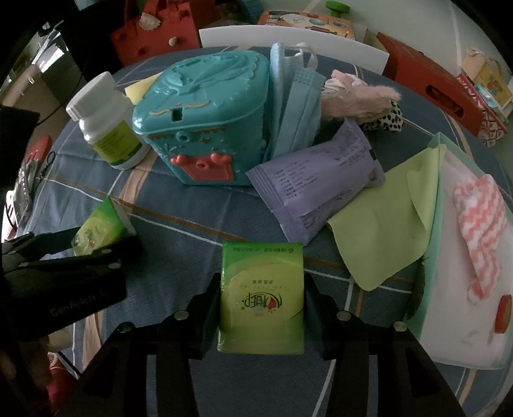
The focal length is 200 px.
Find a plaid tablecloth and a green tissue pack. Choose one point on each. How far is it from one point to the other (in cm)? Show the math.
Plaid tablecloth: pixel (192, 205), depth ≈ 15.4 cm
Green tissue pack: pixel (261, 298), depth ≈ 9.7 cm
Difference in the image plane ≈ 7.7 cm
Depth difference = 15.4 − 9.7 = 5.7 cm
Total distance = √(difference in the image plane² + depth difference²) = √(7.7² + 5.7²) = 9.6 cm
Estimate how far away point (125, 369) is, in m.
0.04
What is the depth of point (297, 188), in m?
0.12
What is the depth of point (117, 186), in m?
0.17
